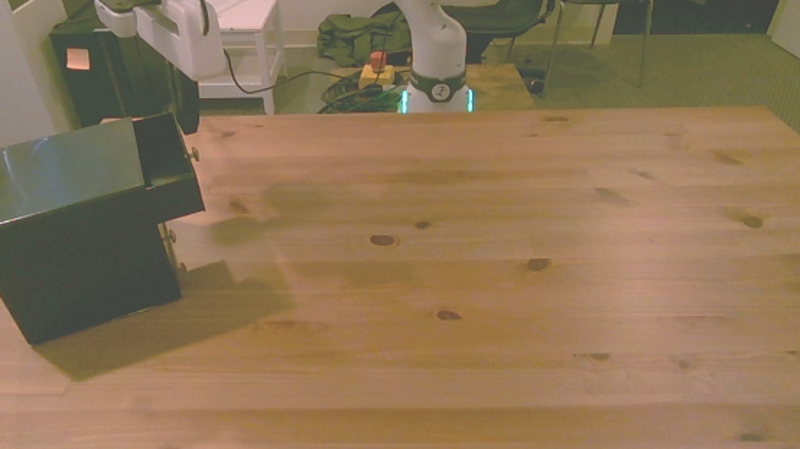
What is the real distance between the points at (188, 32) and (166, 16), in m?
0.064
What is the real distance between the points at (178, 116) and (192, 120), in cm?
1.7
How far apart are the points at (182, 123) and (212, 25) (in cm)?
16.2
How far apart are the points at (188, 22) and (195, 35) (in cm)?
1.4
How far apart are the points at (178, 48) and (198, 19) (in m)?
0.049
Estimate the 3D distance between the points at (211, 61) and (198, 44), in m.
0.022
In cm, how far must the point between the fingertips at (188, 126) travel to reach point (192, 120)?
1.5
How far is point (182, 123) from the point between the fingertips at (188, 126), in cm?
1.7
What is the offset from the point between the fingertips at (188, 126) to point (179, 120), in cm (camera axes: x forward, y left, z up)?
-1.5, 0.6, 0.6
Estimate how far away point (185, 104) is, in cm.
65.7
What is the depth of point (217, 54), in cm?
56.3
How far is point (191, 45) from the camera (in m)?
0.546
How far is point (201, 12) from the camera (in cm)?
53.4
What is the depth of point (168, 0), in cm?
56.2
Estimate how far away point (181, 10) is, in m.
0.538
